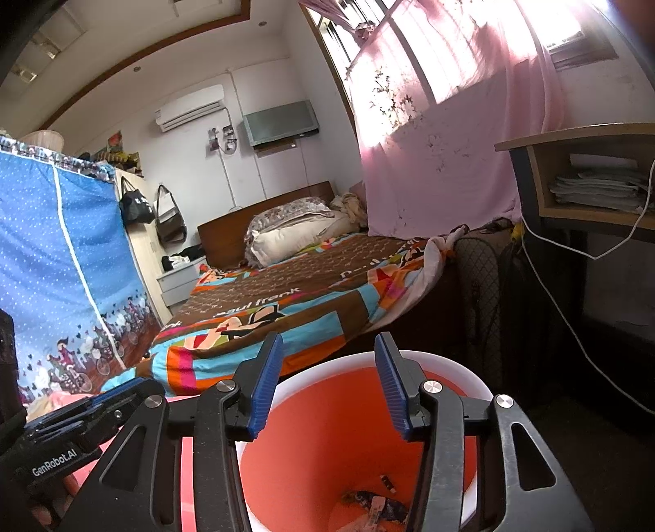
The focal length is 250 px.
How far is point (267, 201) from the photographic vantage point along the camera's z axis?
2.37 metres

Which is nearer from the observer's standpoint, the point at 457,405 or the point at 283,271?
the point at 457,405

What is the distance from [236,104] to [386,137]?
188.0cm

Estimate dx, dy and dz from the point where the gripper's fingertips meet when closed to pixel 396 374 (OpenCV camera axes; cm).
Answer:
(2.6, 0.1, -4.4)

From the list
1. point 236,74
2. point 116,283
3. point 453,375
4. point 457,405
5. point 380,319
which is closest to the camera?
point 457,405

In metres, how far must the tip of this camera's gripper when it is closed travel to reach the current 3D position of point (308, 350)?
0.46

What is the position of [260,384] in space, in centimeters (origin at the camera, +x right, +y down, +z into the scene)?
(-2.3, 4.1, 8.4)

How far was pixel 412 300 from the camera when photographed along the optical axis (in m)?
0.59

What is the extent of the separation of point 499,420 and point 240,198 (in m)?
2.62

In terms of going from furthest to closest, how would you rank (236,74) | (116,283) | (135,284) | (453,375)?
1. (236,74)
2. (135,284)
3. (116,283)
4. (453,375)

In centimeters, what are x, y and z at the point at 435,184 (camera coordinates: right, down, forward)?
(52.5, -41.8, 105.8)

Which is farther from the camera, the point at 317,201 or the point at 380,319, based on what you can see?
the point at 317,201

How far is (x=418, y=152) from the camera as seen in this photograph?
108.6 cm

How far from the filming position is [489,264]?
0.51 meters

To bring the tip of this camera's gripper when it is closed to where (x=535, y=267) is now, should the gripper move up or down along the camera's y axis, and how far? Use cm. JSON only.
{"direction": "up", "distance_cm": 4.6}

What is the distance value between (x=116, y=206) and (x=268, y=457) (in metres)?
2.04

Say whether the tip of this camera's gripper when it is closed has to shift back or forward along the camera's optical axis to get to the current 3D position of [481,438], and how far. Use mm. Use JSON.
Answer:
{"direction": "back", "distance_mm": 71}

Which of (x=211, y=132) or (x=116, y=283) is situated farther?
(x=211, y=132)

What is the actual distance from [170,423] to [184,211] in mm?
2698

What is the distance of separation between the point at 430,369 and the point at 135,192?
87.76 inches

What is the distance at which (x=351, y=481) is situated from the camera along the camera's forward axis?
0.33 meters

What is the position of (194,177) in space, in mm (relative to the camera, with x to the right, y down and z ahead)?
(-1347, -994, 2231)

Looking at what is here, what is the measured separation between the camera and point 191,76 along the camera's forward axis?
1.93 metres

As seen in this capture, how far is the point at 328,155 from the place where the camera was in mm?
2369

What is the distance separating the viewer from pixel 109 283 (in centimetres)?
109.9

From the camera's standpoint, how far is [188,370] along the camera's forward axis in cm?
53.6

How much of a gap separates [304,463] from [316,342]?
0.31 meters
